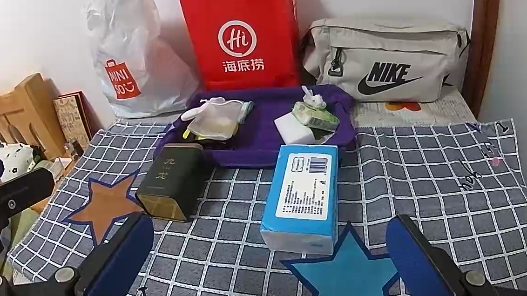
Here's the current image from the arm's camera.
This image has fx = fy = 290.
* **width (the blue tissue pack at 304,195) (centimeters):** 9.2
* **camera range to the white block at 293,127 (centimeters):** 51.3
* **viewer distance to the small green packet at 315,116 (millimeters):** 491
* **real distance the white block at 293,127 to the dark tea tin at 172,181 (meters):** 0.231
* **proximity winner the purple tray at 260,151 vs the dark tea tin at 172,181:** dark tea tin
